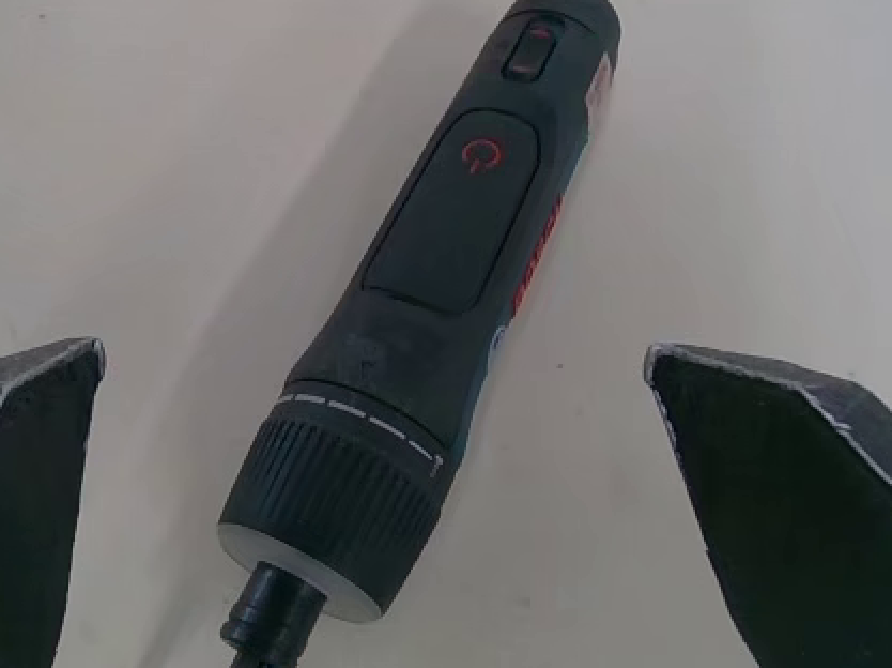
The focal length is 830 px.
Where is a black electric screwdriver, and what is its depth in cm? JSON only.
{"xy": [437, 354], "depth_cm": 14.6}
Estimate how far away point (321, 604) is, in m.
0.13
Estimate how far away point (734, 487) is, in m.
0.09
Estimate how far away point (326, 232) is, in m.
0.19
